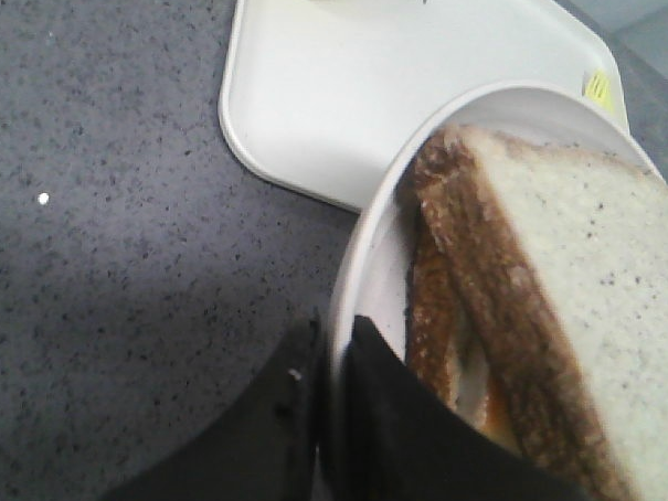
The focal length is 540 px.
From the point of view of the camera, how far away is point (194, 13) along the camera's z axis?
0.27 meters

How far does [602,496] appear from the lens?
117mm

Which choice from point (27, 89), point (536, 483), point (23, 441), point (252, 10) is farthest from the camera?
point (252, 10)

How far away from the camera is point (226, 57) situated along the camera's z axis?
0.28m

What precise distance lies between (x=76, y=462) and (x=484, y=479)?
0.17 m

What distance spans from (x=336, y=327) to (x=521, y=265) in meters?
0.05

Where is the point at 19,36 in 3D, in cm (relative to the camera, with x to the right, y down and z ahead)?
(-13.0, -8.8, 22.0)

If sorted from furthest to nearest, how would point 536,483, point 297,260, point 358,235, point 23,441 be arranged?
point 297,260
point 23,441
point 358,235
point 536,483

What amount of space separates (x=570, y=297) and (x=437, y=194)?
0.04 m

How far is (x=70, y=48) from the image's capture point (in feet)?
0.76

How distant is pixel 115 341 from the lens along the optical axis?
0.20 meters

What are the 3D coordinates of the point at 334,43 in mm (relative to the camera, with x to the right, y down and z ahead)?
(0, -127, 329)

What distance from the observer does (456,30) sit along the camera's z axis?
1.353 ft

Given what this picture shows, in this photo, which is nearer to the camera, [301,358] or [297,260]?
[301,358]

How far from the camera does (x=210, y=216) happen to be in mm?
245

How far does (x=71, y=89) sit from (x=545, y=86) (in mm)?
190

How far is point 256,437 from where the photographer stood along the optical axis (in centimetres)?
7.3

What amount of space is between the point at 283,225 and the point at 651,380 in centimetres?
17.1

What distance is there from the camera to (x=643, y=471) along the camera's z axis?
4.86 inches

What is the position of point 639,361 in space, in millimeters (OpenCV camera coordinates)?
(79, 28, 142)

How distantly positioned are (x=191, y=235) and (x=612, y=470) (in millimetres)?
177

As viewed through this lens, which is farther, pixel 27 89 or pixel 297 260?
pixel 297 260

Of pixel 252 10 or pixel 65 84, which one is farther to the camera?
pixel 252 10
